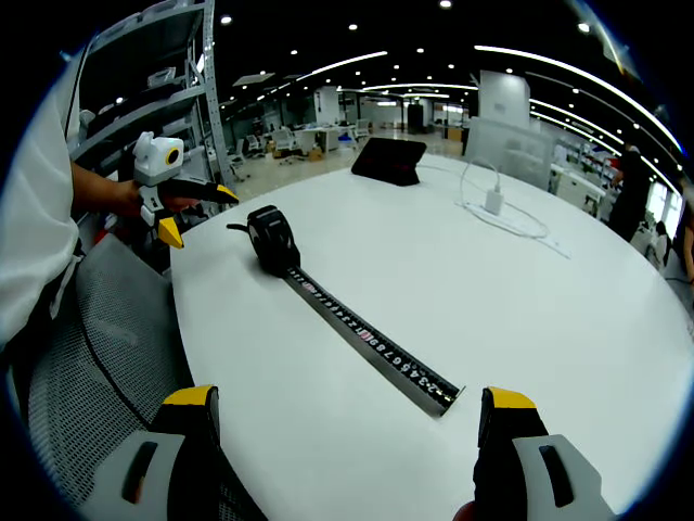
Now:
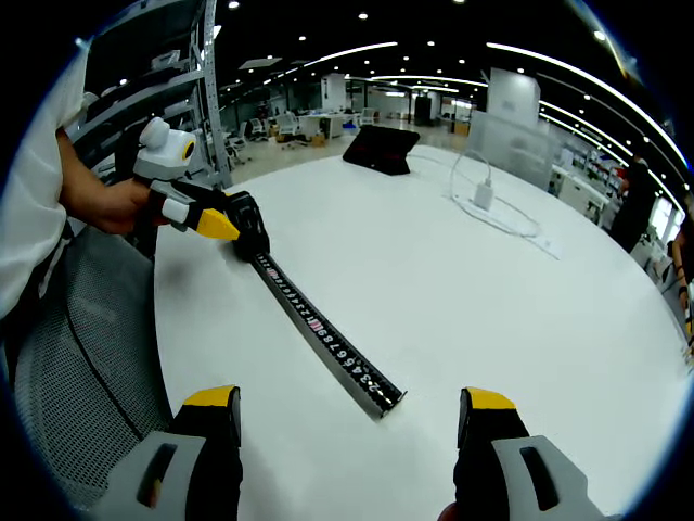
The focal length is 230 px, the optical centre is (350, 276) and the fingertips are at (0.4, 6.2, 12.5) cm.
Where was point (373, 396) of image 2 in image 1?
[433, 396]
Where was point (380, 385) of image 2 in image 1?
[438, 385]
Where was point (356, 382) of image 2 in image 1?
[416, 385]
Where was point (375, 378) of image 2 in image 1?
[432, 379]
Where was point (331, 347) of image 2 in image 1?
[385, 355]
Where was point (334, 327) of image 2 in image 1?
[384, 335]
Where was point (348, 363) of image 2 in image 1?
[404, 368]
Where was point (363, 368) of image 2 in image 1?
[420, 372]
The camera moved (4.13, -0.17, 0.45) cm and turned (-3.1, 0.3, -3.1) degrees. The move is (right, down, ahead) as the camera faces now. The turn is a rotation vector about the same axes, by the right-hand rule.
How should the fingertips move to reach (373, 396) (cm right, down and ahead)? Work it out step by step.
Match in image 1: (433, 396)
Lens distortion: too large to triangulate
Depth: about 15.5 cm
Right of the camera: about 1.7 cm
Down from the camera: about 8.9 cm
From the fingertips = (right, down, depth) - fingertips = (1.7, 8.9, 15.5) - (0.4, 6.2, 12.5) = (1.3, 2.7, 3.0) cm
Between the fingers? no
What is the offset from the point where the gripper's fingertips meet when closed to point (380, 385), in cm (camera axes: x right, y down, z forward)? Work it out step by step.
Match in image 1: (438, 385)
Lens distortion: too large to triangulate
Depth: about 16.1 cm
Right of the camera: about 2.3 cm
Down from the camera: about 8.3 cm
From the fingertips = (right, down, depth) - fingertips = (2.3, 8.3, 16.1) - (0.4, 6.2, 12.5) = (1.9, 2.1, 3.6) cm
Between the fingers? no
